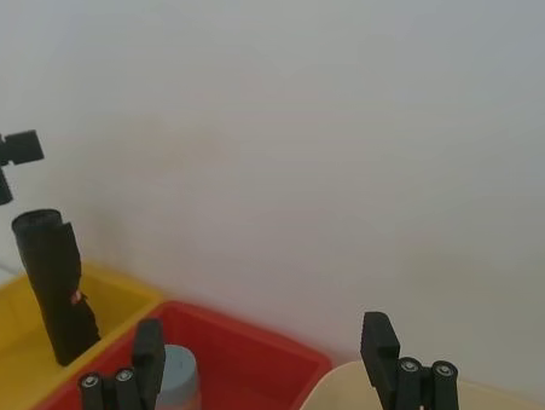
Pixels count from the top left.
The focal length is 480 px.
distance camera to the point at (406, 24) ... 30 cm
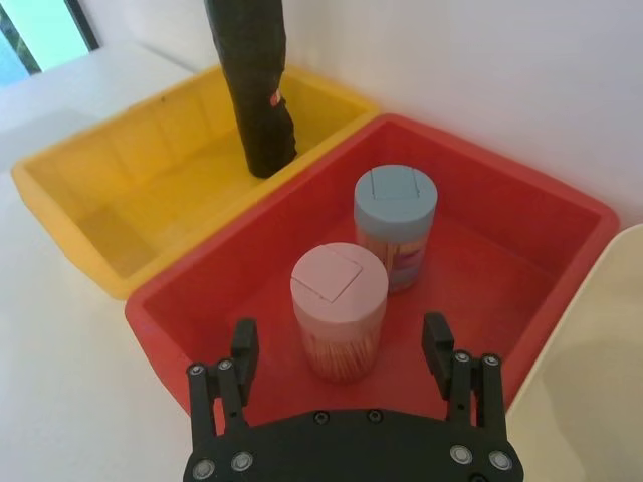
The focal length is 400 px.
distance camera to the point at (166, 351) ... 20 cm
